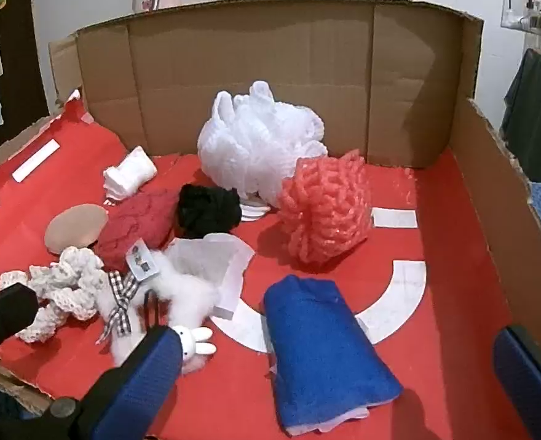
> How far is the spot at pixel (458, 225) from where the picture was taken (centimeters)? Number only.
20.6
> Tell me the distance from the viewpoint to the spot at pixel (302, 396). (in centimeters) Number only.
13.4
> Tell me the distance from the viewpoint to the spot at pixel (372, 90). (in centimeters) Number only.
26.9
